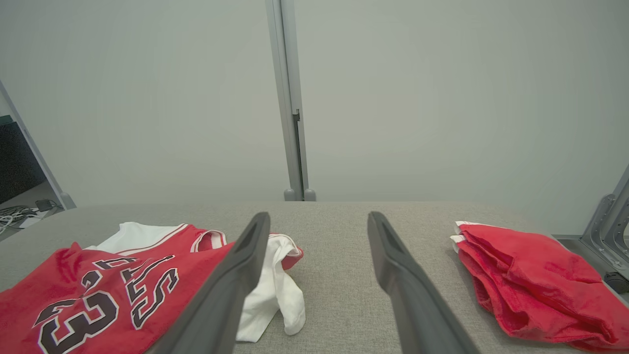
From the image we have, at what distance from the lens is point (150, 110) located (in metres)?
0.76

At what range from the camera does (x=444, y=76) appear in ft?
2.01

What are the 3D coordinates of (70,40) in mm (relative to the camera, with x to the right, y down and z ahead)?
(-720, -464, 674)

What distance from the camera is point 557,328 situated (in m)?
0.21

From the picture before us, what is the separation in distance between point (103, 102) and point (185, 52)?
1.147ft

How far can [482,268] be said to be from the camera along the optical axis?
0.858 feet

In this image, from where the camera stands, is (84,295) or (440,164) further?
(440,164)

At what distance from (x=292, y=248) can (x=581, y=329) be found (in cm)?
28.7

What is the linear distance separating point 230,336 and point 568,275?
361 millimetres

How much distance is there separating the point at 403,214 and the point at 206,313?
422 millimetres

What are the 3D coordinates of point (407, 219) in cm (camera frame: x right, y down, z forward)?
(16.2, 3.9, 42.3)

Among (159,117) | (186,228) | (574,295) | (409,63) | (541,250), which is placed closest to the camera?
(574,295)

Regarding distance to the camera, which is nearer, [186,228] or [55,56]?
[186,228]

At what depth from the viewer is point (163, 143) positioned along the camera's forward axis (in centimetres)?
80.7

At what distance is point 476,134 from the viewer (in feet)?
2.20

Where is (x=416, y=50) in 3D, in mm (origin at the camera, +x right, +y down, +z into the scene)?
(255, -363, 592)

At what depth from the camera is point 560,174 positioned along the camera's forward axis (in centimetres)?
68.5

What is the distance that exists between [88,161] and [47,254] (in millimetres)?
662

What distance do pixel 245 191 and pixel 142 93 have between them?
1.420 feet

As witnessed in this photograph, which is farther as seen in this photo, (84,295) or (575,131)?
(575,131)

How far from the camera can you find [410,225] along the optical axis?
0.40m

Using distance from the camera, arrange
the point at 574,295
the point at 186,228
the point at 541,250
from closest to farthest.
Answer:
1. the point at 574,295
2. the point at 541,250
3. the point at 186,228

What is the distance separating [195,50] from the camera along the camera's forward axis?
2.157 feet
